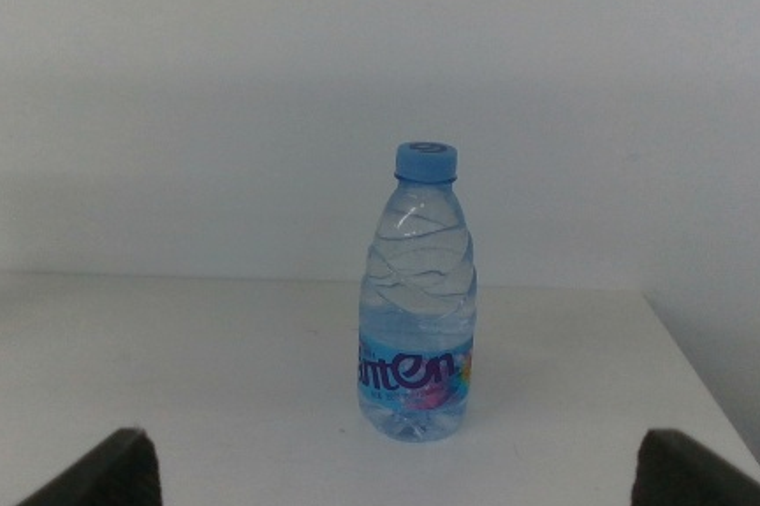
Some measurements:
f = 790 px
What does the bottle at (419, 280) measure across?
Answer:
0.063 metres
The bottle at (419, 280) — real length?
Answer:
0.167 metres
